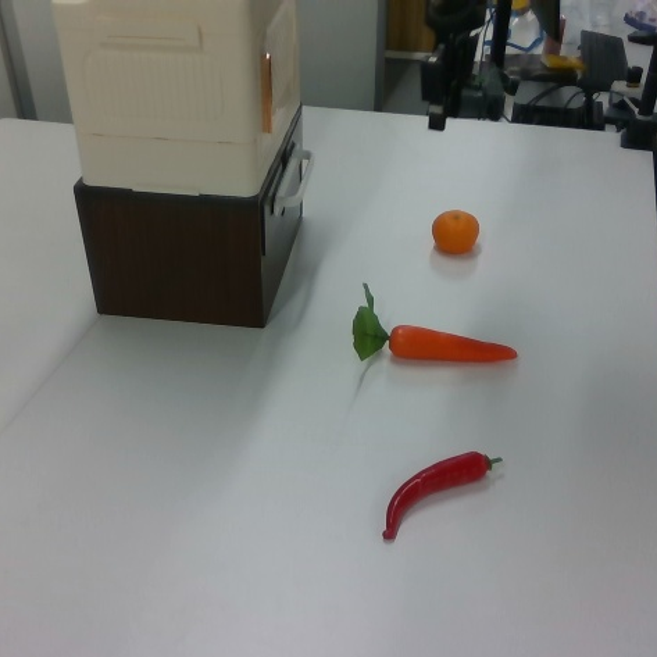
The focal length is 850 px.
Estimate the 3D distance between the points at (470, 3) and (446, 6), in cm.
2.7
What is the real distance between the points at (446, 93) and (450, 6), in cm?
10.6
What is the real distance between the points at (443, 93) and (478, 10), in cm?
10.2
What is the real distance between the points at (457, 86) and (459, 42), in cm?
7.2
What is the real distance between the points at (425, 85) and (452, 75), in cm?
3.9
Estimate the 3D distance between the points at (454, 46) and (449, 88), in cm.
5.0
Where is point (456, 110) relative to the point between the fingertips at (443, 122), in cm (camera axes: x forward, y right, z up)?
0.6, 1.8, 1.8
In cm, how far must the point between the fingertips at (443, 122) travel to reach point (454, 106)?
2.8
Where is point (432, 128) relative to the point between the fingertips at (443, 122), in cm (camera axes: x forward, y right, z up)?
-1.8, -1.8, -1.2
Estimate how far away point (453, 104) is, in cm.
111.6
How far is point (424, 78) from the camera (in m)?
1.028
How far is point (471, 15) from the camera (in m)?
0.998
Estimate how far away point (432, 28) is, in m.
1.019
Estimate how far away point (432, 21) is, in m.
1.015
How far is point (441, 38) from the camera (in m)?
1.016
